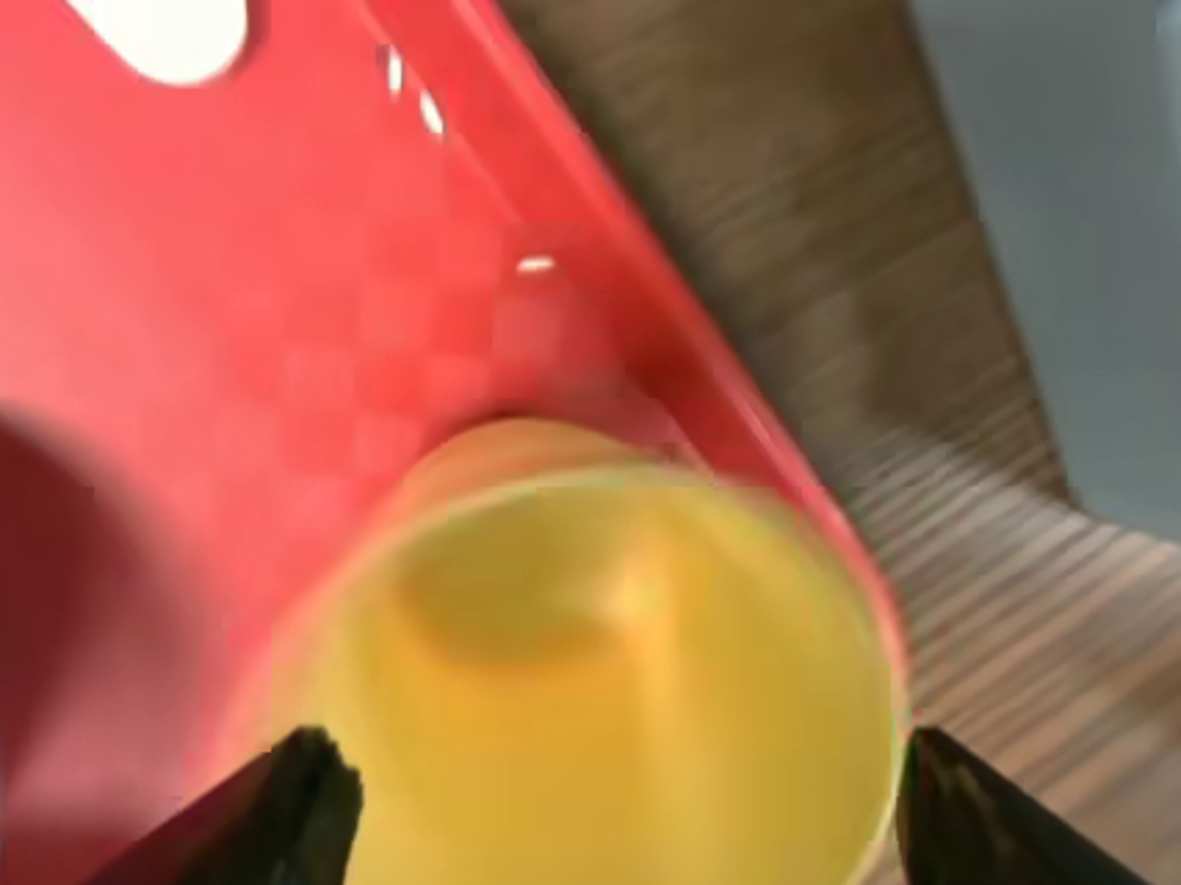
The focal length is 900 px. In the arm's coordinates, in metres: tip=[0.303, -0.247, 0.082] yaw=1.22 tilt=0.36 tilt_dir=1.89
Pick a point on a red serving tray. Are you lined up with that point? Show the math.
Red serving tray: at (136, 302)
Spot straight below the gripper: (506, 555)
Error right in the picture: about -0.059 m
Error up in the picture: about 0.044 m
Picture right, in the arm's axes = (cos(yaw), sin(yaw)) = (cos(1.22), sin(1.22)) = (0.344, 0.939)
Picture up, in the arm's axes = (-sin(yaw), cos(yaw)) = (-0.939, 0.344)
Move = error right * picture right + error up * picture up = -0.059 * (0.344, 0.939) + 0.044 * (-0.939, 0.344) = (-0.062, -0.040) m
Goal = tip + move = (0.303, -0.247) + (-0.062, -0.040) = (0.241, -0.287) m
Distance to move = sqrt((-0.062)^2 + (-0.040)^2) = 0.074 m
Lined up (within 0.02 m)? 0.074 >= 0.02, so no
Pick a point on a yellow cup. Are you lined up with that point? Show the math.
Yellow cup: at (590, 673)
Spot straight below the gripper: (506, 555)
Error right in the picture: about 0.012 m
Error up in the picture: about -0.018 m
Picture right, in the arm's axes = (cos(yaw), sin(yaw)) = (cos(1.22), sin(1.22)) = (0.344, 0.939)
Picture up, in the arm's axes = (-sin(yaw), cos(yaw)) = (-0.939, 0.344)
Move = error right * picture right + error up * picture up = 0.012 * (0.344, 0.939) + (-0.018) * (-0.939, 0.344) = (0.021, 0.005) m
Goal = tip + move = (0.303, -0.247) + (0.021, 0.005) = (0.324, -0.242) m
Distance to move = sqrt(0.021^2 + 0.005^2) = 0.022 m
Lined up (within 0.02 m)? 0.022 >= 0.02, so no
